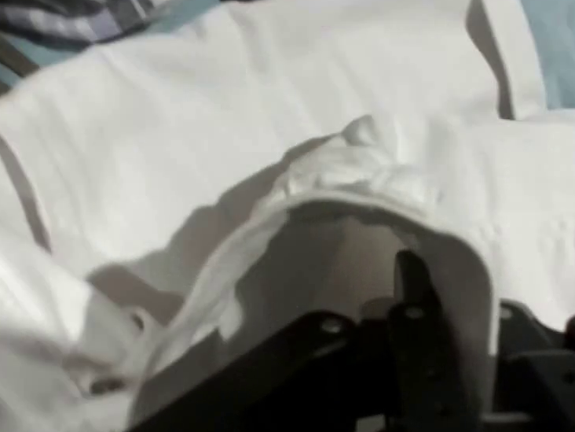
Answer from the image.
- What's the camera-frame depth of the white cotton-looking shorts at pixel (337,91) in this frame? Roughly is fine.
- 248 millimetres
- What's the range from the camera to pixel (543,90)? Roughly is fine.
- 304 millimetres
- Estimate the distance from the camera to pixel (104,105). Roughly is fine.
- 198 millimetres
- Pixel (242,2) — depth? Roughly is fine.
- 232 millimetres
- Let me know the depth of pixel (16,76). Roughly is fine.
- 194 millimetres
